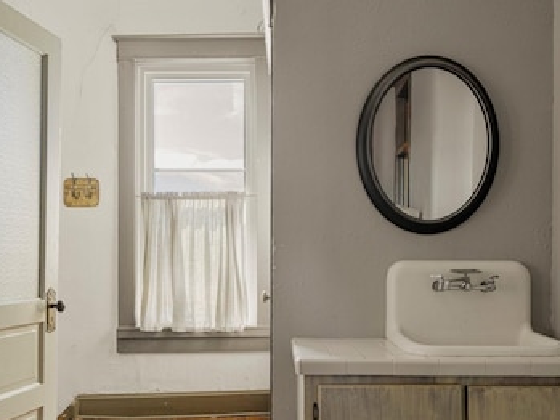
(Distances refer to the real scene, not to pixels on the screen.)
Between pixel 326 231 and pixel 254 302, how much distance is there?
5.69ft

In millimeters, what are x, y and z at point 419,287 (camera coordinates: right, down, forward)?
(517, 289, 2506)

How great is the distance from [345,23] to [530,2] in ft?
2.31

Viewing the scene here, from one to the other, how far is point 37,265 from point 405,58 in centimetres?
163

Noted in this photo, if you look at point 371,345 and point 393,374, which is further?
point 371,345

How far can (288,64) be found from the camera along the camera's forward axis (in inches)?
104

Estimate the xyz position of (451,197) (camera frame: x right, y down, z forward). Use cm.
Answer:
(65, -4, 258)

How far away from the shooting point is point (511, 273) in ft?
8.26

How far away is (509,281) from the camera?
2514mm

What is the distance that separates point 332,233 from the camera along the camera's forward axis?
2601mm

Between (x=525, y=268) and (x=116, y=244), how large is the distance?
2574mm

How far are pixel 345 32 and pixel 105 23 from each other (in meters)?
2.14

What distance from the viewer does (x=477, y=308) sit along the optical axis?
2500 mm

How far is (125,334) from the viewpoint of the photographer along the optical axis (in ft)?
13.7

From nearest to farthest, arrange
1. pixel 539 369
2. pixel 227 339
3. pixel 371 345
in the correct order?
pixel 539 369 → pixel 371 345 → pixel 227 339

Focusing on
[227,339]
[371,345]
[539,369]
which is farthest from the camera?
[227,339]

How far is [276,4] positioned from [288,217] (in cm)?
82

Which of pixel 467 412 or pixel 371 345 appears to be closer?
pixel 467 412

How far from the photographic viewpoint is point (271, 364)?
2.62m

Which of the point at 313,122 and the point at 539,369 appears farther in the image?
the point at 313,122

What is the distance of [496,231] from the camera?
2.59m

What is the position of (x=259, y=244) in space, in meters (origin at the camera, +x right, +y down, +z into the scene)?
(-0.13, 0.21, 4.20)

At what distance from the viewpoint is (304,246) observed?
2.60m
